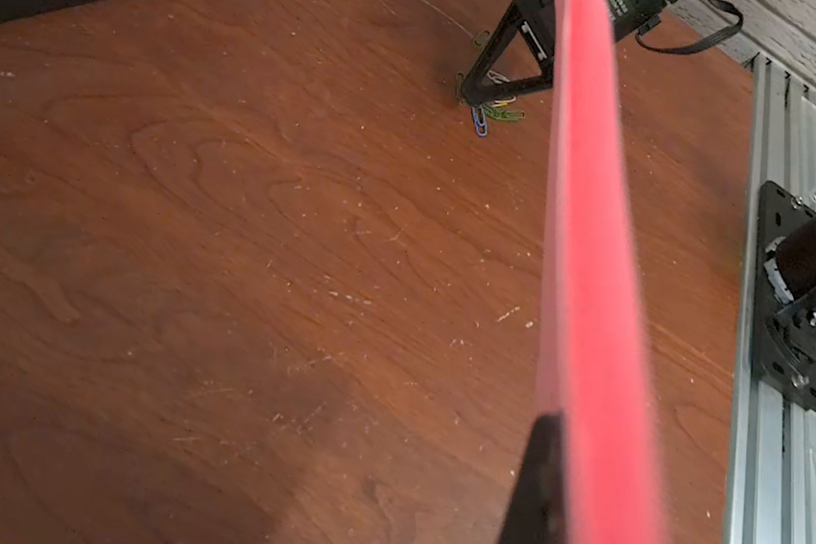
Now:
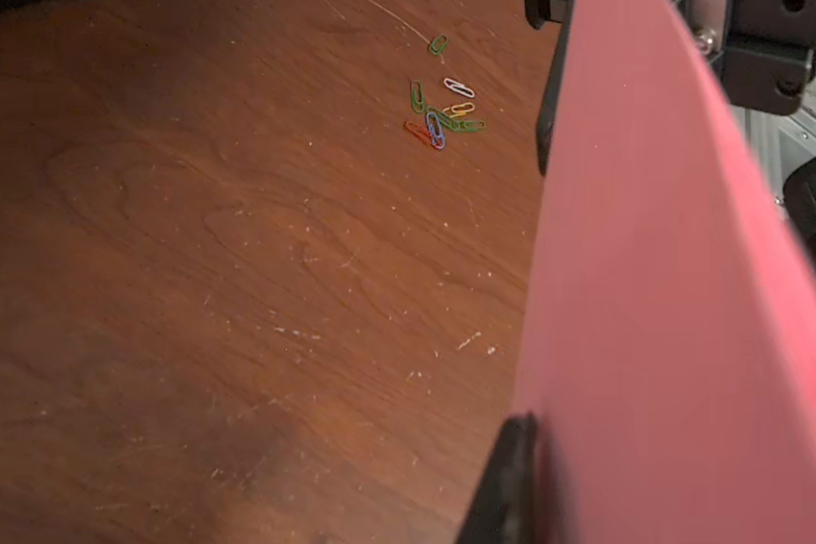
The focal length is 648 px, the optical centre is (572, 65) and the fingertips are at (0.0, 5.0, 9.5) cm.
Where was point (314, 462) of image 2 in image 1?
[364, 414]
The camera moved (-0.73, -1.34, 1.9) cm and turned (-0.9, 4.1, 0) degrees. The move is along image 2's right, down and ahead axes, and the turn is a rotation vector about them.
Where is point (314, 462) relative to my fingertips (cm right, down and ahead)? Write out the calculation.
Match in image 1: (364, 414)
Lens distortion: small
Corrected for the turn = (364, 414) rotated by (0.9, -4.1, 0) degrees = (314, 410)
Disparity in y = 410 - 462 = -52 px
Pixels from centre = 410 - 65 = 345 px
Depth = (focal length * move down - pixels from centre * move ahead) / disparity = (648 * (-1.34) - 345 * 1.9) / (-52) = (-868.32 - 655.5) / (-52) = -1523.82 / (-52) = 29.3 cm
Right of the camera: about -11.6 cm
Down from the camera: about 16.8 cm
From the fingertips = (right, down, depth) - fingertips = (-11.6, 16.8, 29.3) - (0.0, 5.0, 9.5) = (-11.6, 11.8, 19.8) cm
If I closed now, would that point be between the fingertips? no
